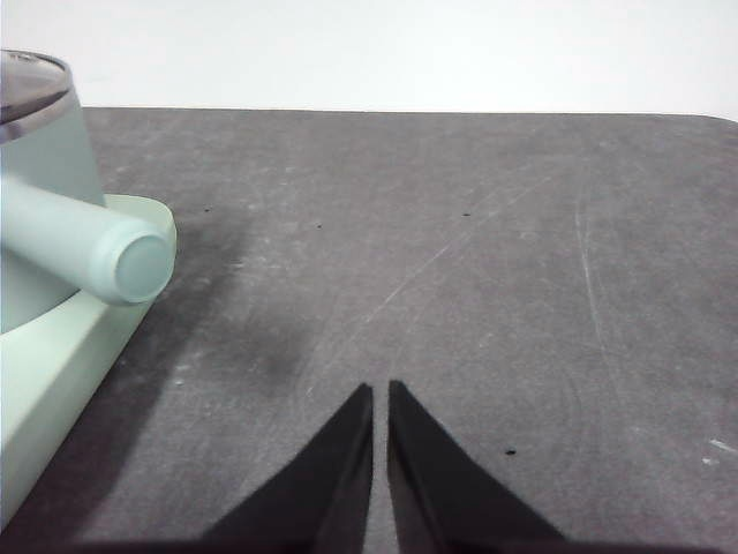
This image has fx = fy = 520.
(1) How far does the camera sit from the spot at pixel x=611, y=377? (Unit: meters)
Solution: 0.286 meters.
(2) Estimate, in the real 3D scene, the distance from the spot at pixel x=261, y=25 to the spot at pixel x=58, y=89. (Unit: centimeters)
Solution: 45.0 centimeters.
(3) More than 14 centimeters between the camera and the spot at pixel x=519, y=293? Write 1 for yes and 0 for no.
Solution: 1
